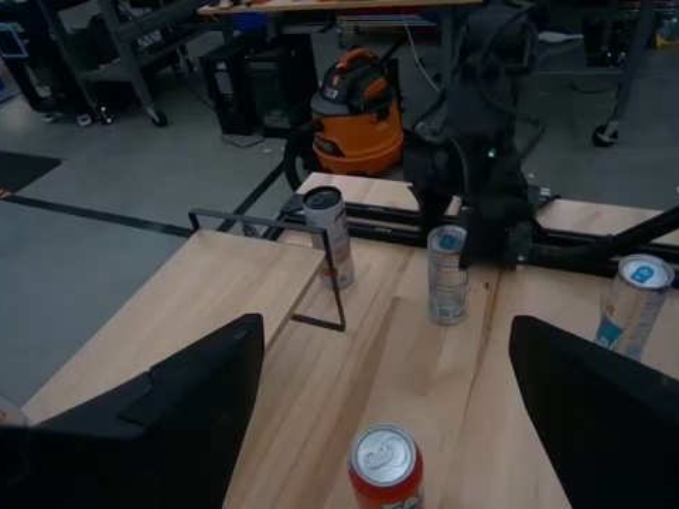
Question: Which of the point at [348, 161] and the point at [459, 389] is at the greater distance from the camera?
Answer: The point at [348, 161].

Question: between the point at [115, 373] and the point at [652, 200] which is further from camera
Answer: The point at [652, 200].

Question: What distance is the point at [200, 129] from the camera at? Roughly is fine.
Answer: 350 cm.

